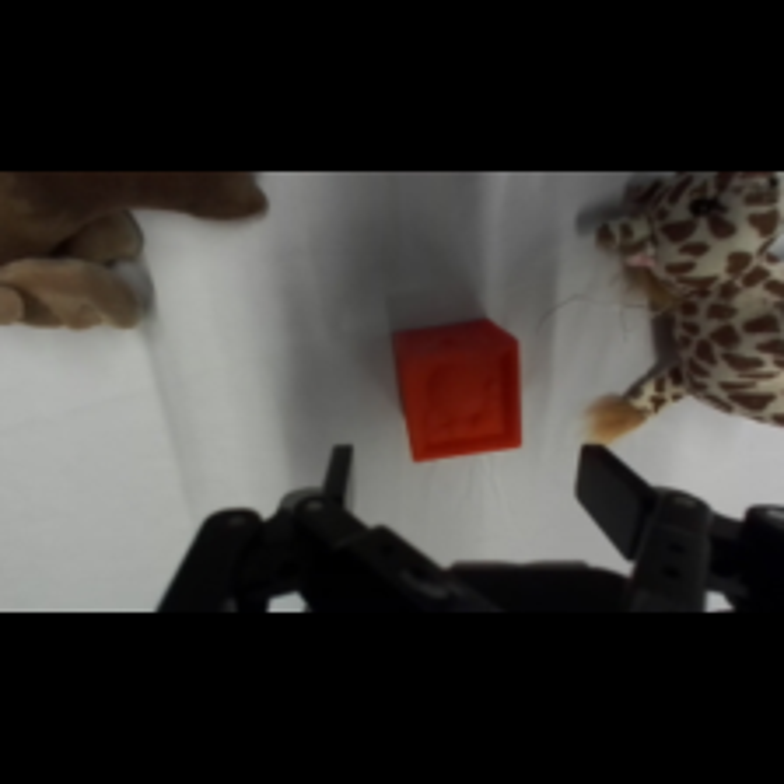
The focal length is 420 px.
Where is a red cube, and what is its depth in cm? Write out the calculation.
Position in the image: (456, 390)
Edge pixels: (399, 397), (521, 380)
Size in the image = sqrt((521 - 399)**2 + (397 - 380)**2) = 123 px
Physical size ~ 5.7 cm
Depth = focal length * physical size / size in the image = 420 * 5.7 / 123 = 19.5 cm
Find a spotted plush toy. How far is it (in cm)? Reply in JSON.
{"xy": [701, 288], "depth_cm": 20.0}
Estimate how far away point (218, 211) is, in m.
0.203
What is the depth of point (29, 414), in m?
0.253
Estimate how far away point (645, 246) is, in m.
0.199
